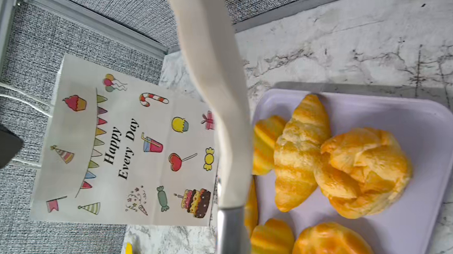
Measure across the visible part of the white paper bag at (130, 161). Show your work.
Physical span ≈ 21.0 cm
Endpoints: (117, 223), (147, 82)
Span in pixels = √((147 − 117)² + (223 − 82)²) = 144 px
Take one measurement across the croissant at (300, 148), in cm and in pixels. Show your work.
Physical span ≈ 14.2 cm
Endpoints: (283, 211), (315, 95)
Span in pixels = √((315 − 283)² + (211 − 95)²) = 120 px
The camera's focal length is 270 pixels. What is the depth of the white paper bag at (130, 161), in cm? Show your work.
Depth = focal length × physical span ÷ span in pixels = 270 × 21.0 ÷ 144 = 39.4 cm
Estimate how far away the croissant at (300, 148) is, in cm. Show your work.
Depth = focal length × physical span ÷ span in pixels = 270 × 14.2 ÷ 120 = 31.9 cm
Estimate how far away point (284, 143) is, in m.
0.324
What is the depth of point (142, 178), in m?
0.423
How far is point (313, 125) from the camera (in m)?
0.315
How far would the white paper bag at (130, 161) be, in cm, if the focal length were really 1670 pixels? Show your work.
Depth = focal length × physical span ÷ span in pixels = 1670 × 21.0 ÷ 144 = 243.5 cm
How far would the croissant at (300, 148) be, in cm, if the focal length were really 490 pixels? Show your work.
Depth = focal length × physical span ÷ span in pixels = 490 × 14.2 ÷ 120 = 58.0 cm
